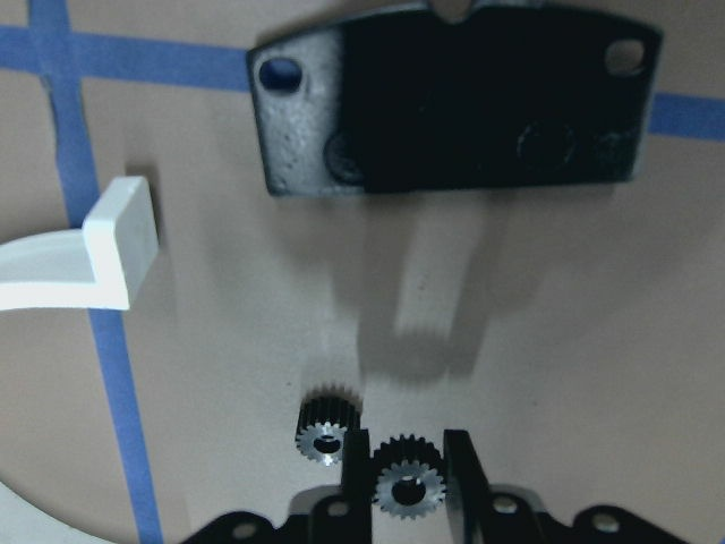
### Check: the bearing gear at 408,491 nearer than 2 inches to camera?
No.

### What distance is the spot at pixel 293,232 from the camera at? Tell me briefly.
The distance from the camera to the spot at pixel 293,232 is 5.6 inches.

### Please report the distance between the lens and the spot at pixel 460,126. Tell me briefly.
The camera is separated from the spot at pixel 460,126 by 4.5 inches.

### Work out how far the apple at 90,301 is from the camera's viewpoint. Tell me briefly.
There isn't an apple in this view.

